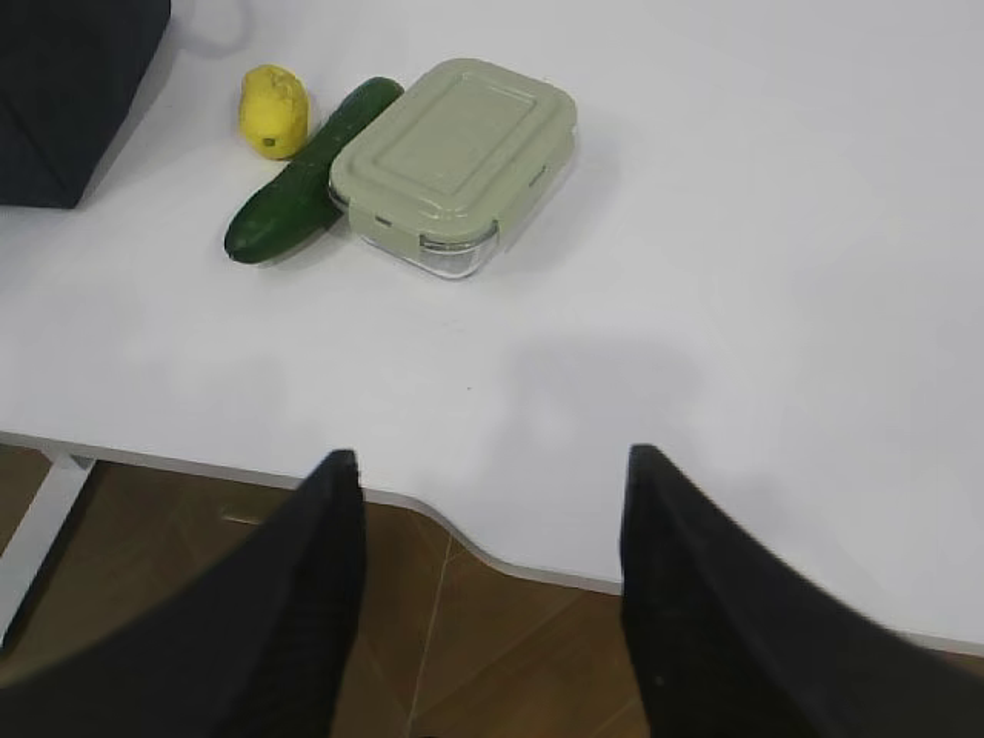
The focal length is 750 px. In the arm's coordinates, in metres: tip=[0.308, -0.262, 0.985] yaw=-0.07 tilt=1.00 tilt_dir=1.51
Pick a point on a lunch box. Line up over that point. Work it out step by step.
Lunch box: at (457, 163)
Going straight down, the gripper lands at: (485, 701)
Offset right in the image: about -0.012 m
Offset up in the image: about 0.260 m
Image right, in the arm's axes = (cos(yaw), sin(yaw)) = (cos(-0.07), sin(-0.07)) = (0.998, -0.070)
Image up, in the arm's axes = (-sin(yaw), cos(yaw)) = (0.070, 0.998)
Move = offset right * image right + offset up * image up = -0.012 * (0.998, -0.070) + 0.260 * (0.070, 0.998) = (0.006, 0.260) m
New position = tip + move = (0.308, -0.262) + (0.006, 0.260) = (0.314, -0.002) m
Distance to move = sqrt(0.006^2 + 0.260^2) = 0.260 m
Lined up to begin with (within 0.02 m)? 0.260 >= 0.02, so no
